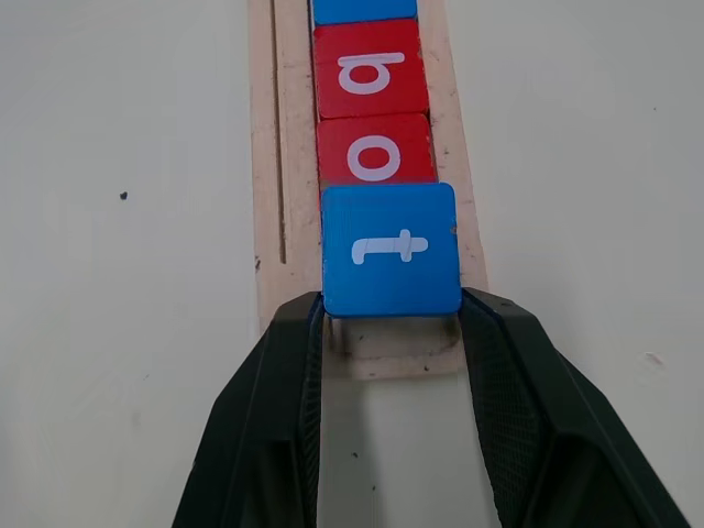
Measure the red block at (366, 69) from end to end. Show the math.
Real size ≈ 3.1 cm
Endpoints: (316, 74), (422, 65)
Size in pixels = √((422 - 316)² + (74 - 65)²) = 106 px
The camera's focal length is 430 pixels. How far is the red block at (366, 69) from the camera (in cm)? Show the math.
Depth = focal length × real size / size in pixels = 430 × 3.1 / 106 = 12.6 cm
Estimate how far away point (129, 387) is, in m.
0.118
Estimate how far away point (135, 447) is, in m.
0.114
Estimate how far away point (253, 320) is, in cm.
12.0
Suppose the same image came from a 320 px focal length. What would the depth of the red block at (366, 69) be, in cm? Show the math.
Depth = focal length × real size / size in pixels = 320 × 3.1 / 106 = 9.4 cm
